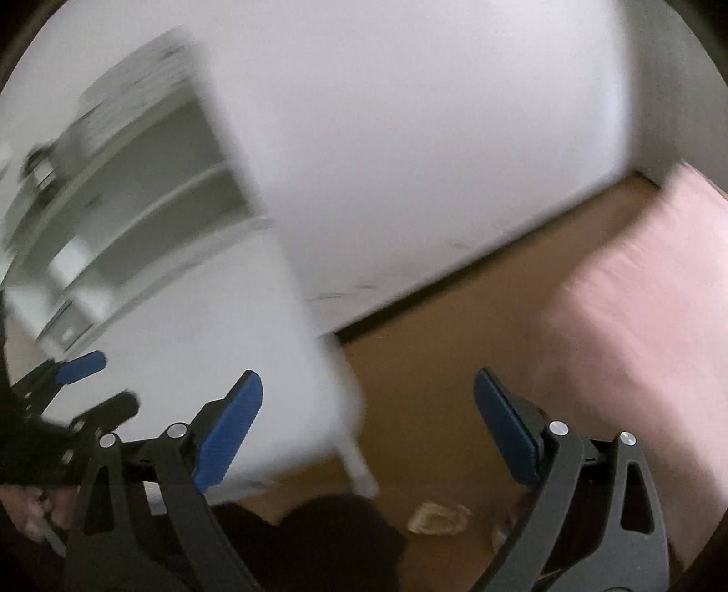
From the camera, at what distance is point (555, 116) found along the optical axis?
0.809 m

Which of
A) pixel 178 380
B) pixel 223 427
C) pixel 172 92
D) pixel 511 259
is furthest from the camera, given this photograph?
pixel 511 259

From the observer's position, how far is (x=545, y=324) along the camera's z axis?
19.11 inches

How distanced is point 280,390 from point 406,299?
88.3 cm

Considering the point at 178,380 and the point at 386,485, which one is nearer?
the point at 178,380

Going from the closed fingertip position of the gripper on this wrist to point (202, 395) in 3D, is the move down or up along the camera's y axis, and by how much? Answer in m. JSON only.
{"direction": "down", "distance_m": 0.057}

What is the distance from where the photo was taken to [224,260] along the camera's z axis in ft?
1.297

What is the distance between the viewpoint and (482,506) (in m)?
0.534

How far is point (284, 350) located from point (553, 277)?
3.881 feet

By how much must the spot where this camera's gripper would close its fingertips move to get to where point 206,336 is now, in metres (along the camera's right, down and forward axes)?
(-0.180, 0.010, 0.147)

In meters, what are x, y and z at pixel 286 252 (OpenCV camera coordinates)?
(-0.217, -0.120, 0.746)

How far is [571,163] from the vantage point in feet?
3.332

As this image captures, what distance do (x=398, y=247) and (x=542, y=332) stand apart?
53.6cm

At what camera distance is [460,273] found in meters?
1.102

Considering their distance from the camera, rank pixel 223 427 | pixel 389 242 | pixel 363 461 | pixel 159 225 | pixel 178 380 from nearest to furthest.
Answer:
pixel 223 427, pixel 178 380, pixel 159 225, pixel 363 461, pixel 389 242

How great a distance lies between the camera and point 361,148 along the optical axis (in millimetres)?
653

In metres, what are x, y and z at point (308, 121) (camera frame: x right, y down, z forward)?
(-0.135, -0.409, 0.559)

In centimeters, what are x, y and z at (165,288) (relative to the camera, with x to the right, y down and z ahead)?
(-35.3, -1.3, 40.3)

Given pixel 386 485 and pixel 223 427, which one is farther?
pixel 386 485

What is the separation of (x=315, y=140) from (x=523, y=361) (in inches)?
35.52

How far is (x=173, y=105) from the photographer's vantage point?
345mm

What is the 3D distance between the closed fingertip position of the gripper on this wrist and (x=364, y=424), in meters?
0.775

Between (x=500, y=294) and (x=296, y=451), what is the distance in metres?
1.053

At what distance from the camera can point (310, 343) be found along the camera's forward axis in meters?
0.232

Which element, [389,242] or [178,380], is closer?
[178,380]

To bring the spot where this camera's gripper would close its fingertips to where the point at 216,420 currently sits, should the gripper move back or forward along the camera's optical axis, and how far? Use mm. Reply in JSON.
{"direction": "back", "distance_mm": 55}

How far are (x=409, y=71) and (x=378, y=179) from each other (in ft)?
1.082
